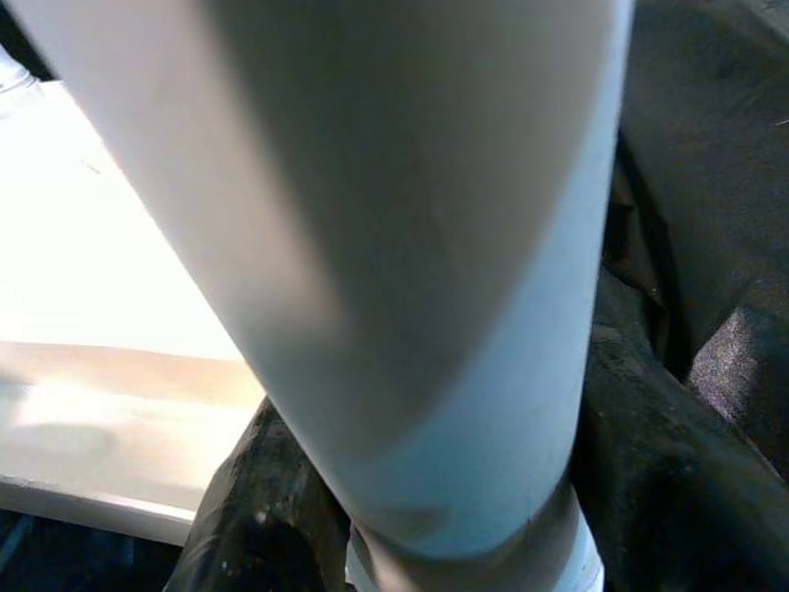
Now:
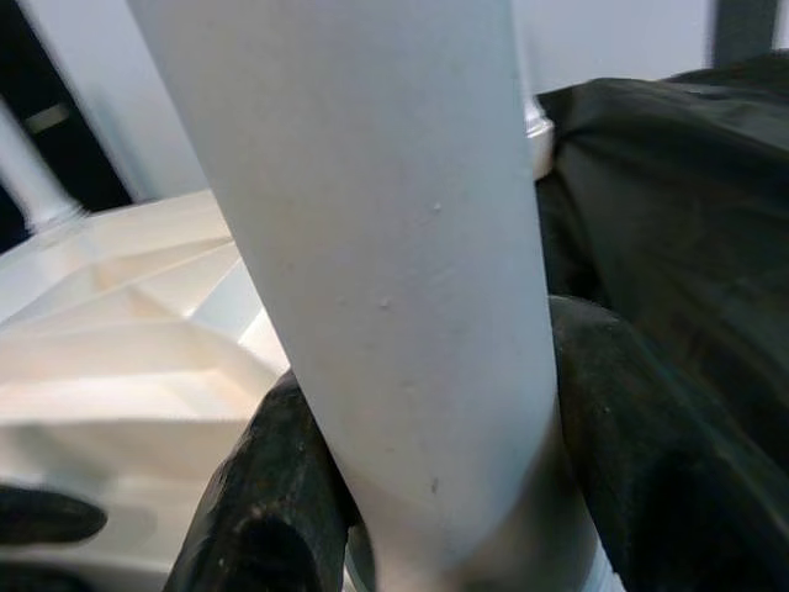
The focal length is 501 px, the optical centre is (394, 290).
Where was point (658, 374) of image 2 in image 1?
on the gripper
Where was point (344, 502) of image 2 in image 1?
on the gripper
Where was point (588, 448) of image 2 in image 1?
on the gripper
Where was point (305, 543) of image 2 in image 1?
on the gripper
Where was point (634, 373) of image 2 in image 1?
on the gripper
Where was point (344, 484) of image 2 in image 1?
on the gripper
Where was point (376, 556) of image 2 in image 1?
on the gripper
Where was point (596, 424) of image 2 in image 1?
on the gripper
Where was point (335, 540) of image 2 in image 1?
on the gripper
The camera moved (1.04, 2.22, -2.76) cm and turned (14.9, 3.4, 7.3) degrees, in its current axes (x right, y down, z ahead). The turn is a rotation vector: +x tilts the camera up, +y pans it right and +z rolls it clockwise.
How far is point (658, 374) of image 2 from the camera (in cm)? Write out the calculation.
Same point in image 1: it moves with the camera, so can't triangulate
Estimated depth ~ 6.1 cm
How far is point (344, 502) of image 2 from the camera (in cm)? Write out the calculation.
Same point in image 1: it moves with the camera, so can't triangulate
Estimated depth ~ 6.8 cm
